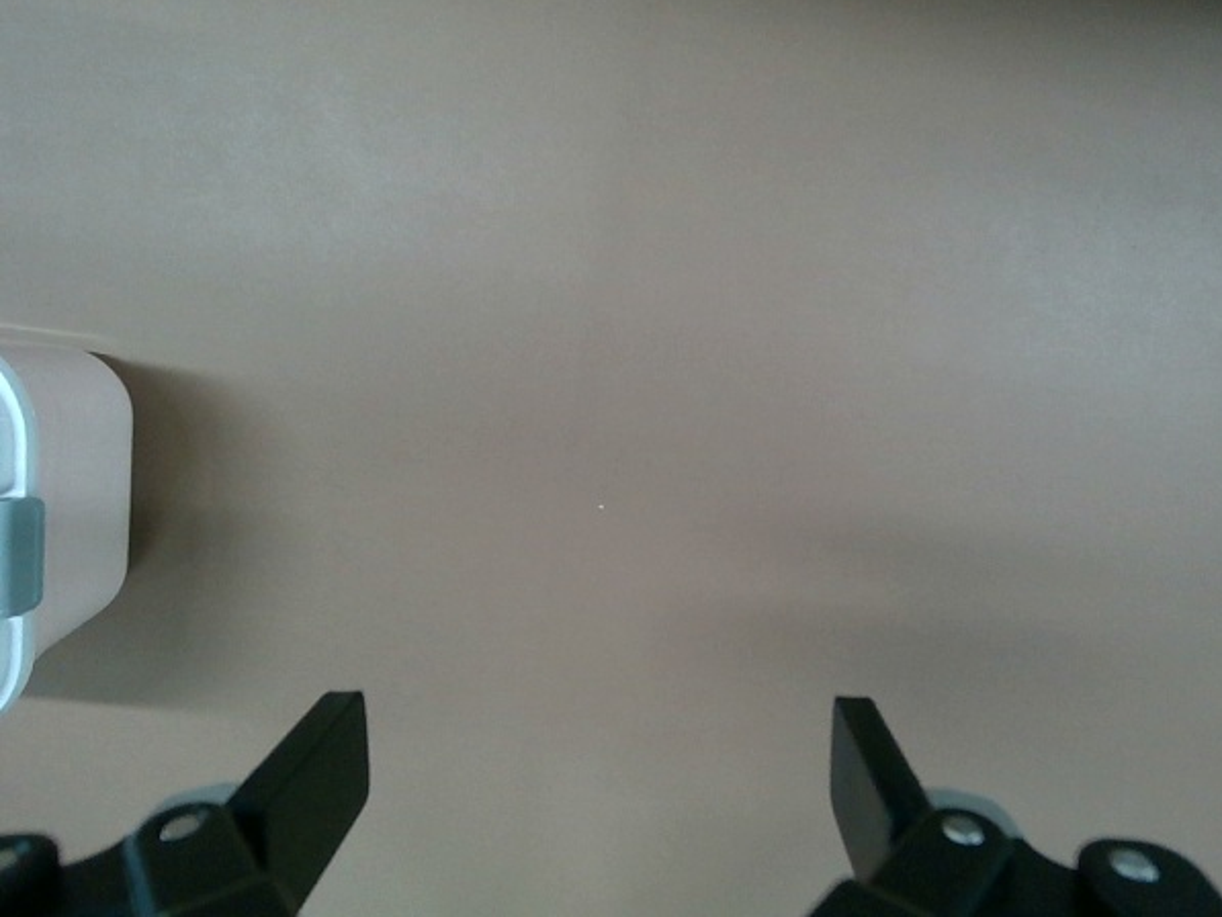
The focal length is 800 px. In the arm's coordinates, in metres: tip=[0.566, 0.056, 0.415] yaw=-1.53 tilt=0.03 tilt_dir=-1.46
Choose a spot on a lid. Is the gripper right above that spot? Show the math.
Lid: pixel (21, 508)
Spot straight below the gripper: (622, 447)
Error right in the image ≈ -0.321 m
Error up in the image ≈ -0.006 m
Image right, in the arm's axes = (cos(yaw), sin(yaw)) = (cos(-1.53), sin(-1.53)) = (0.041, -0.999)
Image up, in the arm's axes = (-sin(yaw), cos(yaw)) = (0.999, 0.041)
Move = error right · image right + error up · image up = -0.321 · (0.041, -0.999) + (-0.006) · (0.999, 0.041) = (-0.019, 0.320) m
Target = tip + move = (0.566, 0.056) + (-0.019, 0.320) = (0.547, 0.376) m
Distance to move = √((-0.019)² + 0.320²) = 0.321 m
Lined up (within 0.02 m)? 0.321 ≥ 0.02, so no
